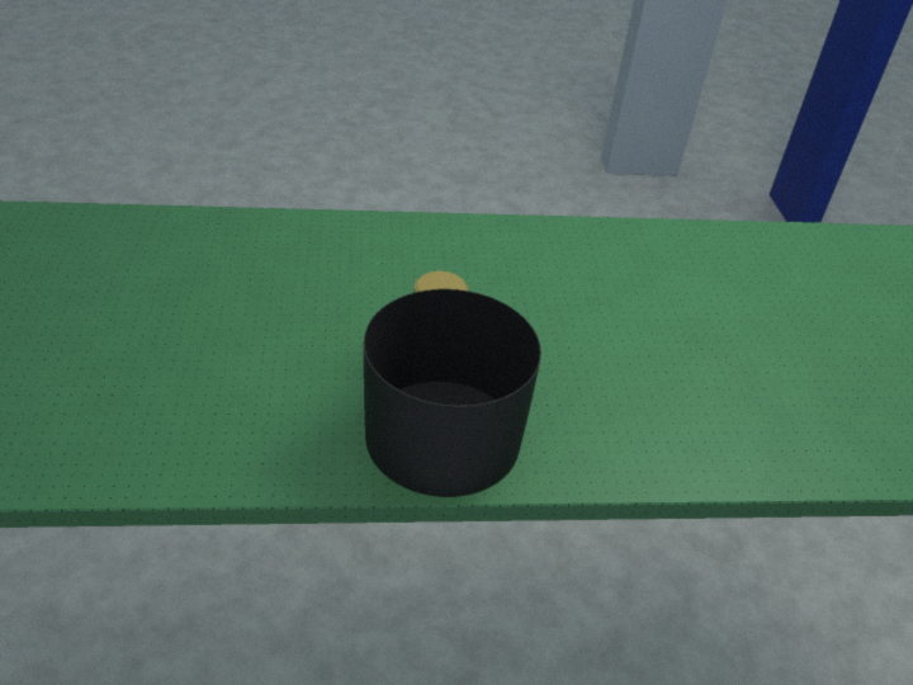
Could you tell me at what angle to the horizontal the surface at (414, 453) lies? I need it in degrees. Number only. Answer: 88
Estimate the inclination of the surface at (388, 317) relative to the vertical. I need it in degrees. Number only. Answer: 0
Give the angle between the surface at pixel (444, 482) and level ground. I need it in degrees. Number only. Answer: 88
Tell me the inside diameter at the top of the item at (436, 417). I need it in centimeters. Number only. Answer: 18.9
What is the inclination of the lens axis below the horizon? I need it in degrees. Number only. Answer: 41
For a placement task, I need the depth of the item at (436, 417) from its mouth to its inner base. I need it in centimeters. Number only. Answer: 14.4
